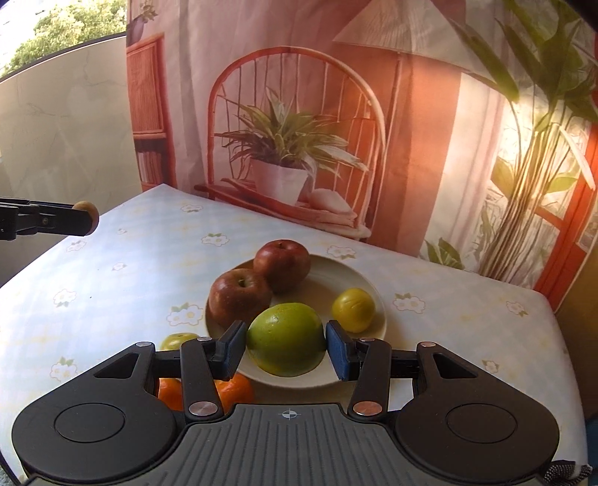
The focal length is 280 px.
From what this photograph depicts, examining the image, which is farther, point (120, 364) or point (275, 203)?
point (275, 203)

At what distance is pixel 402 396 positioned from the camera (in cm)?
23.2

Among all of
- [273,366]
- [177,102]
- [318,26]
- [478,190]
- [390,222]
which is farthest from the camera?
[177,102]

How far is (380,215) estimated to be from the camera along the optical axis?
53.9 centimetres

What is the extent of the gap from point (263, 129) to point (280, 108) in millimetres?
61

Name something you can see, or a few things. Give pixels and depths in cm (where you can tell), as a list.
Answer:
- large green fruit [285,338]: 12.1 cm
- printed backdrop [299,111]: 48.5 cm
- kiwi [94,217]: 17.0 cm
- flowered tablecloth [130,261]: 39.7 cm
- small yellow-green fruit [353,308]: 28.0 cm
- small green fruit [179,340]

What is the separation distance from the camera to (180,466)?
39 millimetres

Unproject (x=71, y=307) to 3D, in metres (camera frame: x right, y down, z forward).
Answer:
(-0.303, 0.067, 0.309)

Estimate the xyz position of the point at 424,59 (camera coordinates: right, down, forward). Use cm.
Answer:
(22.8, -33.1, 32.9)

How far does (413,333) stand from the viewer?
0.304 metres

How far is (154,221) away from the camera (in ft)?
1.645

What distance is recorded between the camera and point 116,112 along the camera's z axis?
0.801 metres

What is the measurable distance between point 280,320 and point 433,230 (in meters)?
0.491

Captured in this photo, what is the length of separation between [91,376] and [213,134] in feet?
2.154

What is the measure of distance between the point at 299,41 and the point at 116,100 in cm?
77.2

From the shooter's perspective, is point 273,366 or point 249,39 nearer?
point 273,366

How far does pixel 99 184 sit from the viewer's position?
36.34 inches

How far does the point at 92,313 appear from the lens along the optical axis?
1.006ft
